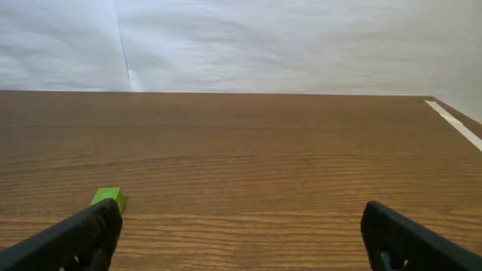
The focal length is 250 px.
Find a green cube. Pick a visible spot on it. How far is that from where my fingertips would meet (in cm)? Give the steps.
Where the fingertips would meet: at (240, 213), depth ≈ 9.9 cm
Green cube: at (106, 193), depth ≈ 30.4 cm
Ahead = object depth - fingertip depth = 30.4 - 9.9 = 20.5 cm
Right of the fingertips ≈ -16.6 cm
Down from the fingertips ≈ 3.8 cm
Straight-line distance = sqrt(ahead^2 + right^2 + down^2) = sqrt(20.5^2 + (-16.6)^2 + 3.8^2) = 26.7 cm
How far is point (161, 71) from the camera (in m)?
0.61
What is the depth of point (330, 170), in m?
0.40
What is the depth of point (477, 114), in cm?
72.2
